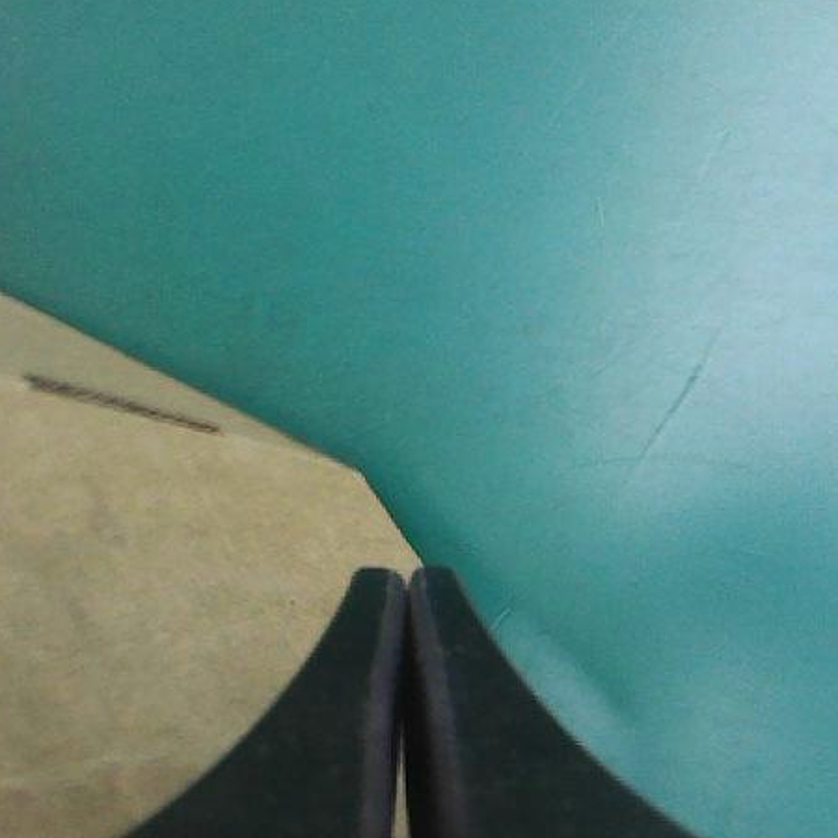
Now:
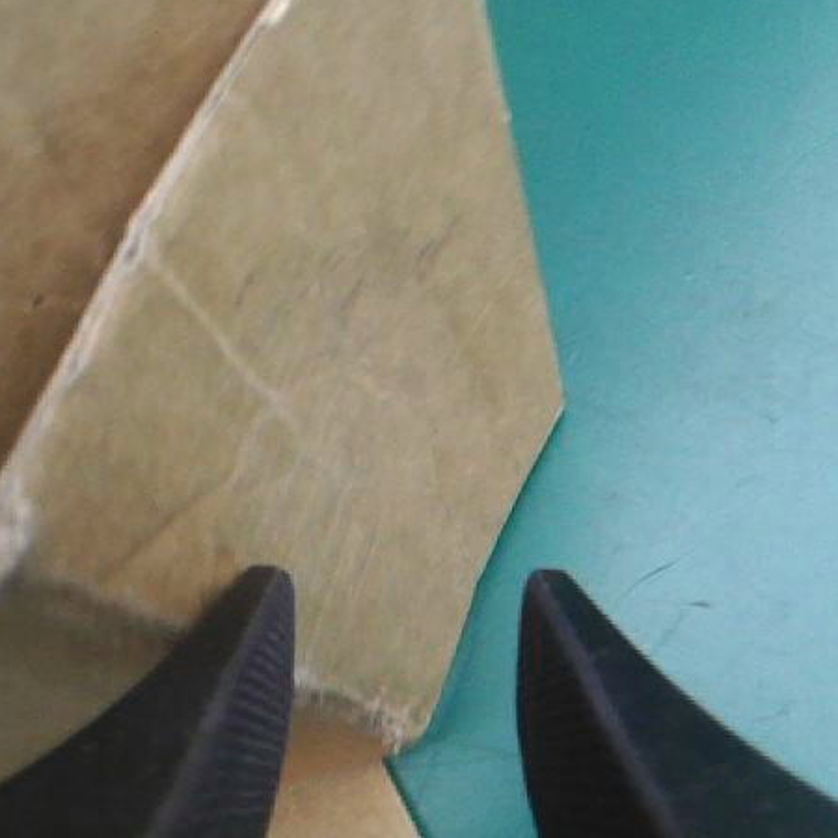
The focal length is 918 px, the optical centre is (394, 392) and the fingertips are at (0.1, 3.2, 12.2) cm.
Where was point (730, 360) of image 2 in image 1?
[522, 382]
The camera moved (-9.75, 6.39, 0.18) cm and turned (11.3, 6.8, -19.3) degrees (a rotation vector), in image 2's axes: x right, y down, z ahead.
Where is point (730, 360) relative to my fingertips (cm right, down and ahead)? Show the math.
Same point in image 1: (522, 382)
Lens distortion: small
Corrected for the turn = (522, 382) rotated by (-11.3, -6.8, 19.3) degrees = (381, 587)
Disparity in x = 381 - 730 = -349 px
Pixels from centre = 381 - 394 = -13 px
Depth = (focal length * move right - pixels from centre * move ahead) / disparity = (918 * (-9.75) - (-13) * 0.18) / (-349) = (-8950.5 - (-2.34)) / (-349) = -8948.16 / (-349) = 25.6 cm
Right of the camera = (x - centre x) * depth / focal length = (730 - 394) * 25.6 / 918 = 9.4 cm
Down from the camera = (y - centre y) * depth / focal length = (360 - 392) * 25.6 / 918 = -0.9 cm
Offset = (right, down, depth) - fingertips = (9.4, -0.9, 25.6) - (0.1, 3.2, 12.2) = (9.3, -4.1, 13.4) cm
Would closing now pinch that exact spot? no
